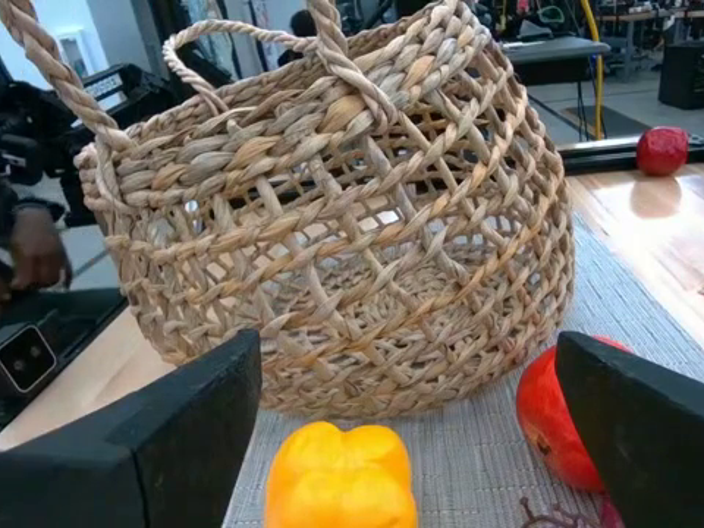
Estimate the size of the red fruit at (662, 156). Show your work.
Actual size ≈ 6.4 cm
Opposite edges: (662, 126), (662, 175)
Apparent size = 175 − 126 = 49 px
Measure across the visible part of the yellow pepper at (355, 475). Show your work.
Actual size ≈ 5.9 cm
Opposite edges: (270, 475), (409, 475)
Apparent size = 409 − 270 = 139 px
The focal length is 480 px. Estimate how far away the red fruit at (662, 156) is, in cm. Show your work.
Depth = focal length × actual size / apparent size = 480 × 6.4 / 49 = 62.7 cm
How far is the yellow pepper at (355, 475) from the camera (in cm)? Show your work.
Depth = focal length × actual size / apparent size = 480 × 5.9 / 139 = 20.4 cm
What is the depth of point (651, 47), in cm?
539.4
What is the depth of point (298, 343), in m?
0.222
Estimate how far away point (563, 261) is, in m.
0.266
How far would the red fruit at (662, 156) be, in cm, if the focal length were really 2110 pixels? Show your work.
Depth = focal length × actual size / apparent size = 2110 × 6.4 / 49 = 275.6 cm
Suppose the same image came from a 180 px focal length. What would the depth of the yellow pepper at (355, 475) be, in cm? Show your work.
Depth = focal length × actual size / apparent size = 180 × 5.9 / 139 = 7.6 cm
